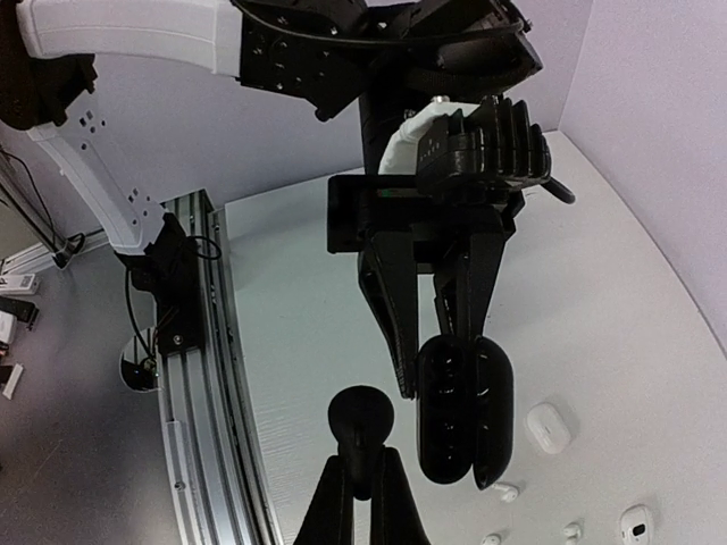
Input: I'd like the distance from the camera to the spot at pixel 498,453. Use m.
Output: 0.139 m.
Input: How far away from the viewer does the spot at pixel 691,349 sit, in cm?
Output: 44.2 cm.
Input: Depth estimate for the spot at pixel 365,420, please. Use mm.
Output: 86 mm.
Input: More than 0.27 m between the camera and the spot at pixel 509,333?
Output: Yes.
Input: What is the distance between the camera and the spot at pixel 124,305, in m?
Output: 0.544 m.
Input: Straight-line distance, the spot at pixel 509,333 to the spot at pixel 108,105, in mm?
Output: 662 mm.
